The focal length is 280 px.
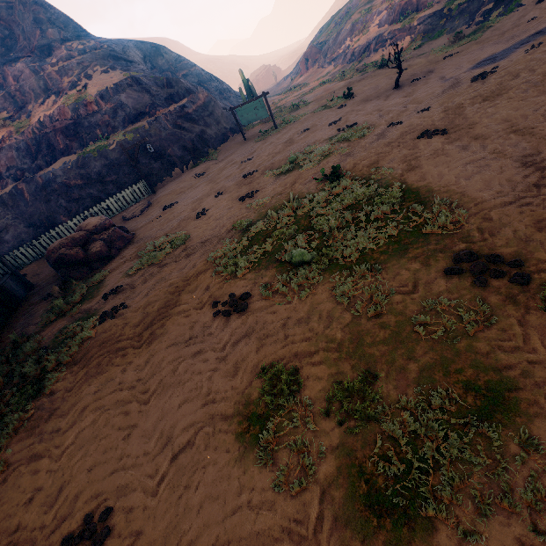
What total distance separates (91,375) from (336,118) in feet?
48.1

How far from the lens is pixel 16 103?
25.3 metres

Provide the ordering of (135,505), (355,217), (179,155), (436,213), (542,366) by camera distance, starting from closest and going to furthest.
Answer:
(542,366), (135,505), (436,213), (355,217), (179,155)

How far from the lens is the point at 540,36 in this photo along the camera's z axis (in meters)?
9.80

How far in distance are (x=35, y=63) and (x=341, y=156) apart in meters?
37.5

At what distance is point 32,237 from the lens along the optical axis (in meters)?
17.4

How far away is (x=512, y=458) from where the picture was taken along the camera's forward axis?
2.33m

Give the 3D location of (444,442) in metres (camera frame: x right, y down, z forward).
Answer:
(1.57, 1.55, 2.57)

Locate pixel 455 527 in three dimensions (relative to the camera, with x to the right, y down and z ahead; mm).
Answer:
(1407, 1960, 2159)

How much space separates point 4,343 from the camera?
8.48 metres

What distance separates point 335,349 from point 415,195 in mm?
4072

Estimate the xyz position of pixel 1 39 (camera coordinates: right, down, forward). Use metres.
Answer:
(-30.28, -26.08, 31.44)

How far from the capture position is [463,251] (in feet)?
13.5

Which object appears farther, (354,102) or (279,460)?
(354,102)

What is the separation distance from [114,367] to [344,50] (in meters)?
42.1

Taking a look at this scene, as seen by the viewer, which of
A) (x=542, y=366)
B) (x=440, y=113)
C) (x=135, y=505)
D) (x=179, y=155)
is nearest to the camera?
(x=542, y=366)

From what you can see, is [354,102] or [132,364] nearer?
[132,364]

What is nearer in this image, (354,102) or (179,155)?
(354,102)

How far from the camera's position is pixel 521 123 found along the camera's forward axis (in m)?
6.51

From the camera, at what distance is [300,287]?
517 cm

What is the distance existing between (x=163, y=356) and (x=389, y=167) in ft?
23.2

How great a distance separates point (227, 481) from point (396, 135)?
9.92m

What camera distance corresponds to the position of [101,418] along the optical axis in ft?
14.7
